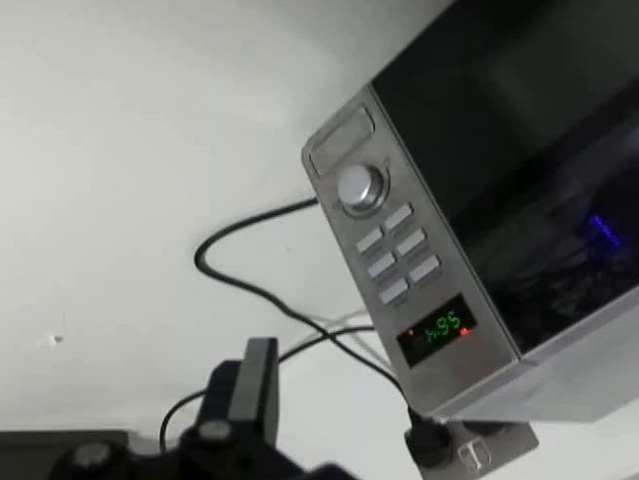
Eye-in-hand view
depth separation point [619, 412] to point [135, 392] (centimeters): 19
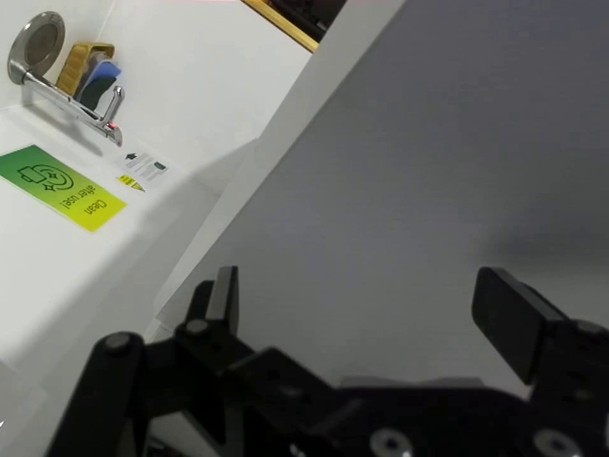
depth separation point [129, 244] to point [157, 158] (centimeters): 48
